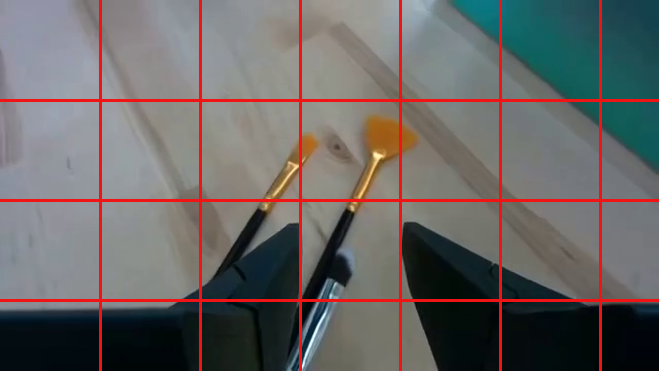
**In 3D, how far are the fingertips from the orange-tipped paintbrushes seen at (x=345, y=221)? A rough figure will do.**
About 3 centimeters from the orange-tipped paintbrushes seen at (x=345, y=221).

